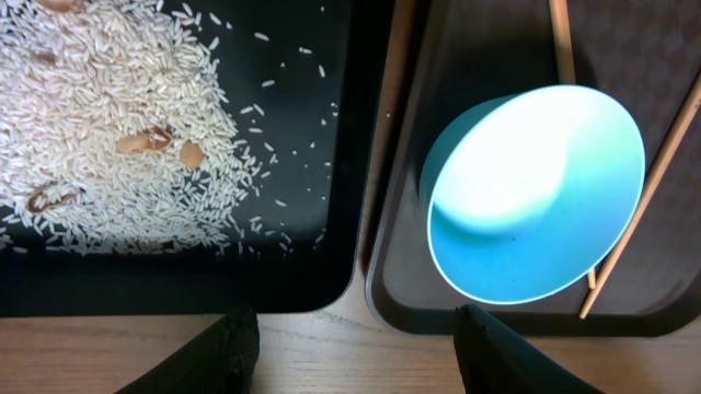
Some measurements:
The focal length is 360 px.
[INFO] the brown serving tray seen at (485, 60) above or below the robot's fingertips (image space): Above.
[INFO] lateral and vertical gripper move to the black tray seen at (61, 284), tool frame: Left 5.8 inches, down 1.8 inches.
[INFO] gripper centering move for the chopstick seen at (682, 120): Right 8.4 inches, up 0.6 inches.
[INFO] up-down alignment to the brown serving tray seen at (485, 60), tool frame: Up 2.1 inches.
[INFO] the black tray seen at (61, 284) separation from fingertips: 6.7 inches.
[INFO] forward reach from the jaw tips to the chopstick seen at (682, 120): 6.2 inches.
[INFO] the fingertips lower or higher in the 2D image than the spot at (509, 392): Higher.
